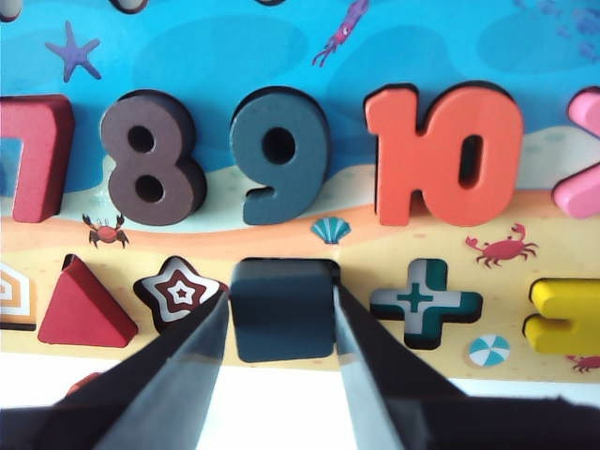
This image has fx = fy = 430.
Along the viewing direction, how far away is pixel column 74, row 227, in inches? 6.6
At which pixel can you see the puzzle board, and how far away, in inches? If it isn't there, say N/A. column 281, row 46, 5.2 in
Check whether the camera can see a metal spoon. No
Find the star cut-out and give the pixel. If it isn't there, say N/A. column 183, row 292
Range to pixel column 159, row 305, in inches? 7.0
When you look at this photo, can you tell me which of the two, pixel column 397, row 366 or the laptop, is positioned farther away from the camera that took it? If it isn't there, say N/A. N/A
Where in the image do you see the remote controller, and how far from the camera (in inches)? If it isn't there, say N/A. N/A
